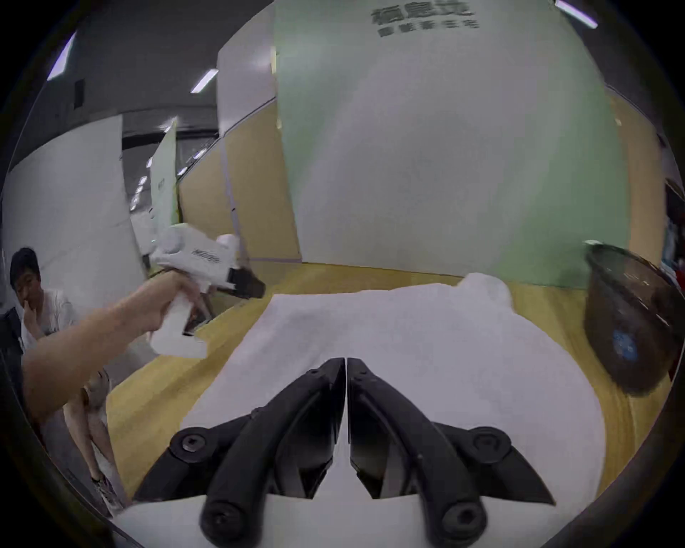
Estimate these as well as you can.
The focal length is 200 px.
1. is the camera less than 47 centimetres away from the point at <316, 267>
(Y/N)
N
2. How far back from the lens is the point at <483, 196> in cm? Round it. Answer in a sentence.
It's 39 centimetres away.
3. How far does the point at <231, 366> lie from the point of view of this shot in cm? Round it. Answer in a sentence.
It's roughly 31 centimetres from the lens.
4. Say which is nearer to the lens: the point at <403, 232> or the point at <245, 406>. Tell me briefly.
the point at <245, 406>
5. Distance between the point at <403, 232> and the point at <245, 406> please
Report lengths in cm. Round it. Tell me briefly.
About 53 centimetres, straight-line.
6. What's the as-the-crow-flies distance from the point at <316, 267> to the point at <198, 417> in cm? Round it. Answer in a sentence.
I get 58 centimetres.
